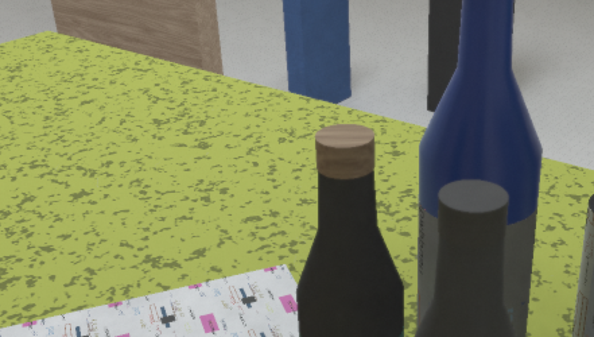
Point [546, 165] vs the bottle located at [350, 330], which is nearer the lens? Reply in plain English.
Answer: Closer: the bottle located at [350, 330]
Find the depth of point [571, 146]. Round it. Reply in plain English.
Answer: Approximately 242 centimetres.
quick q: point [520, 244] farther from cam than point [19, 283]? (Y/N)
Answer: N
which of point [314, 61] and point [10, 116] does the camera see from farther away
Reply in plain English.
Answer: Point [314, 61] is deeper.
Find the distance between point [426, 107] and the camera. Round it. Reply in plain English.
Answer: It's about 277 centimetres away.
